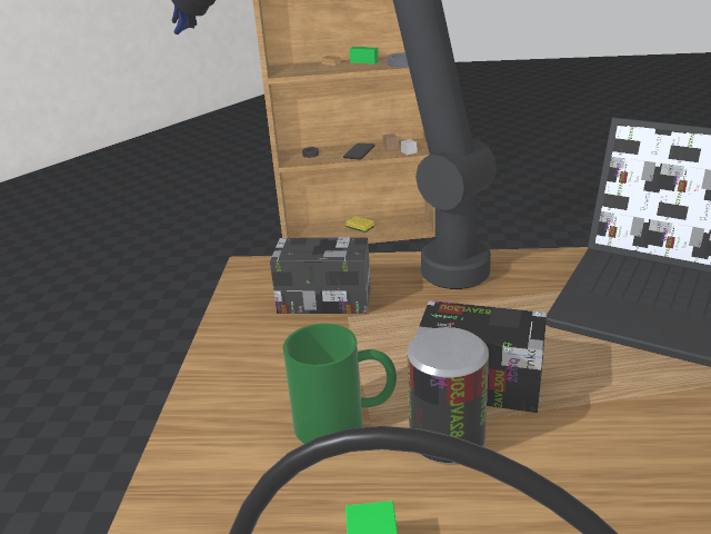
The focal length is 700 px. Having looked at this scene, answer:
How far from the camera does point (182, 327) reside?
2.188 m

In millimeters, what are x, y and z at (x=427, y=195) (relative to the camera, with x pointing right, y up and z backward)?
(92, 92, -894)

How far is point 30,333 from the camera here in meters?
2.215

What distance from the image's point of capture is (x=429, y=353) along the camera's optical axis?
62.8 centimetres

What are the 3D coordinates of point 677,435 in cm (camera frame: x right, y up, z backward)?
(31.3, -16.4, -67.0)

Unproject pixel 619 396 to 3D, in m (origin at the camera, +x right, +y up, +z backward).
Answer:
(0.277, -0.136, -0.724)

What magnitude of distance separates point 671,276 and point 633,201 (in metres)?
0.115

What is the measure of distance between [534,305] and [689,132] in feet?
0.999

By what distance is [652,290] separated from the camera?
34.41 inches

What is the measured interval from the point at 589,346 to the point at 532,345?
0.519ft

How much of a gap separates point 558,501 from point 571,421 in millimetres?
408

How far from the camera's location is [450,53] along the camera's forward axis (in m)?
0.836

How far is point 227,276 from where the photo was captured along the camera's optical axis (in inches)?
39.41

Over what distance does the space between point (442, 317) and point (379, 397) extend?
0.108 metres

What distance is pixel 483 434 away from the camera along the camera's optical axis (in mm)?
662

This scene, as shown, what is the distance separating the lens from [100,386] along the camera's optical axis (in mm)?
1955

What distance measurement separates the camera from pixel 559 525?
1.928ft
